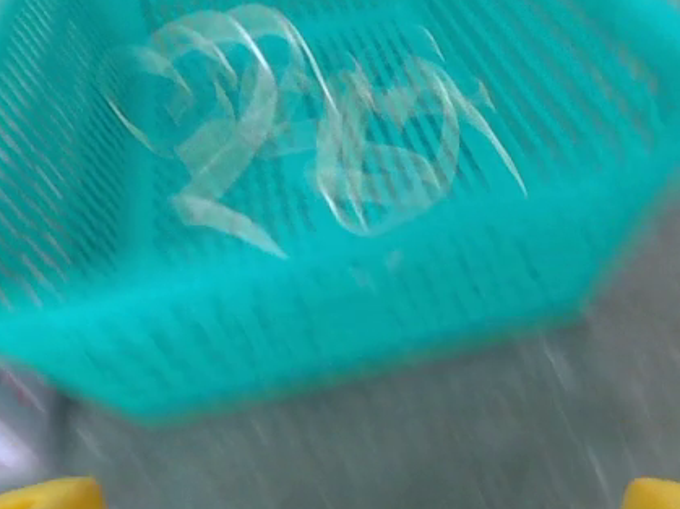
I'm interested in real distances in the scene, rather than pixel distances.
> dist point (197, 495) to point (132, 51)? A rough figure will do. Answer in a sentence.
The direct distance between point (197, 495) and point (132, 51) works out to 31 cm.
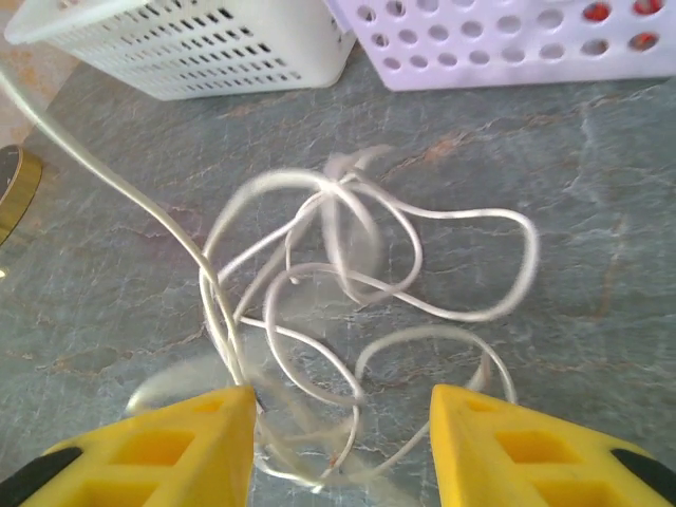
> dist point (379, 489) to point (540, 118)? A rough figure will do. Answer in a sentence.
The direct distance between point (379, 489) and point (540, 118) works out to 16 cm.
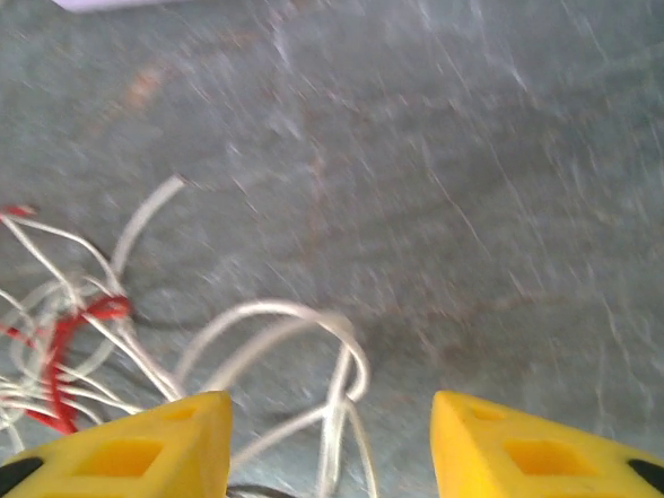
> dist point (653, 142) to point (274, 417)? A rough figure will do. Answer in a sentence.
The direct distance between point (653, 142) and point (274, 417) works out to 14 cm.
